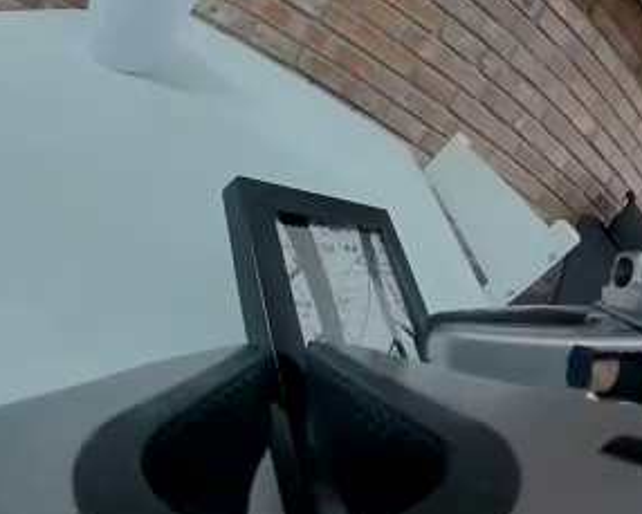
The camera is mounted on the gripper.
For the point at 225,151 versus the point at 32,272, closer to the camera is the point at 32,272.
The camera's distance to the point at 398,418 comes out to 75 mm.
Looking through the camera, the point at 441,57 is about 665 mm away.
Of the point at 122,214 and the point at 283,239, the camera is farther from the point at 122,214.
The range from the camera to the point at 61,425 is 58 mm.
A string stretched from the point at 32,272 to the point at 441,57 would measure 819 mm.
